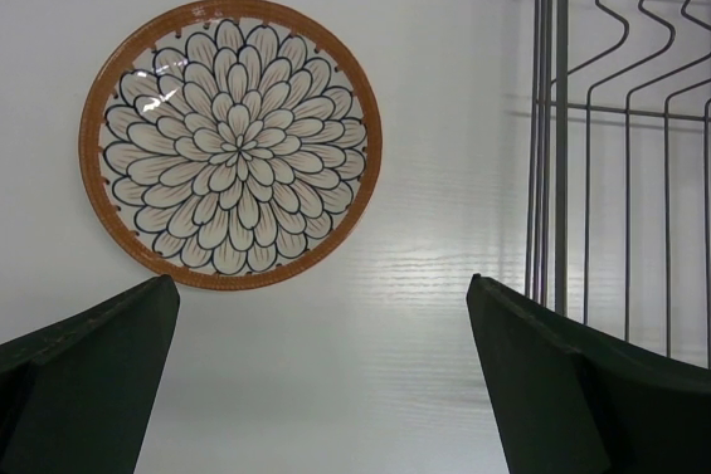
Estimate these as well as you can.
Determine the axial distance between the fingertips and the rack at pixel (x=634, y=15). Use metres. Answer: 0.297 metres
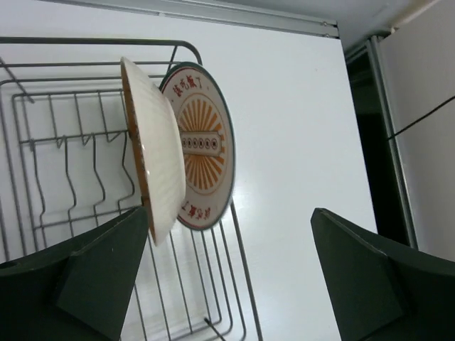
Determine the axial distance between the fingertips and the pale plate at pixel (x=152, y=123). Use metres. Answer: 0.097 metres
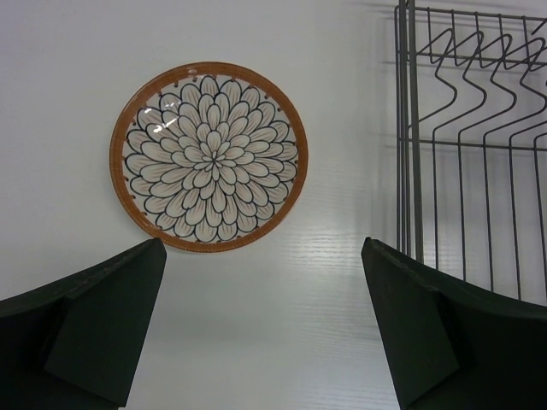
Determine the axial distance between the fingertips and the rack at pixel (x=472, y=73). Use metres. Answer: 0.306 metres
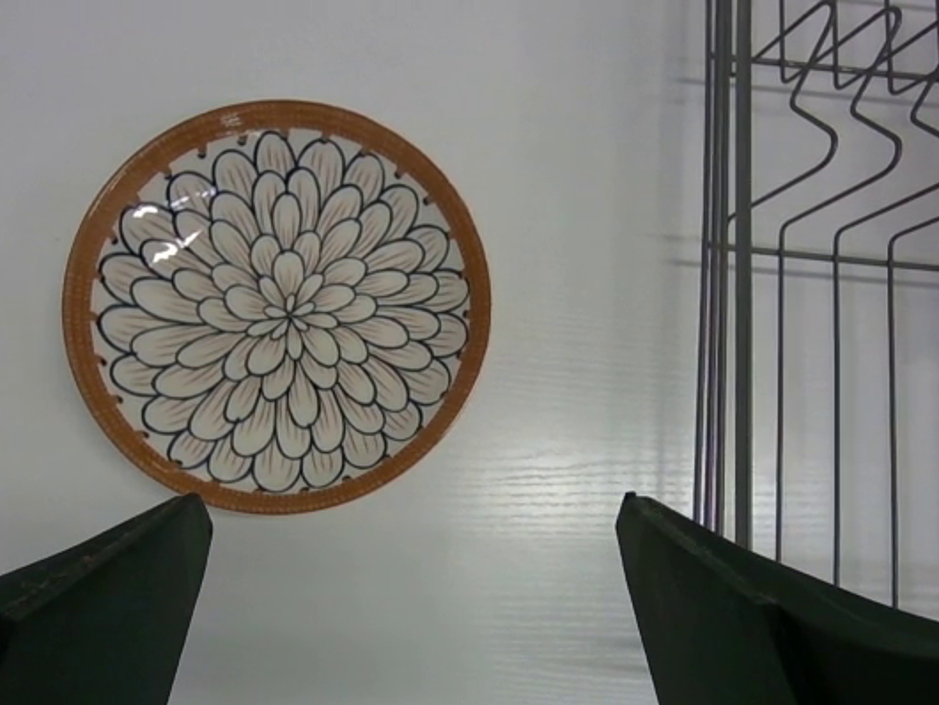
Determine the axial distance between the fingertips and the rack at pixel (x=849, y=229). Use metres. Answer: 0.247 metres
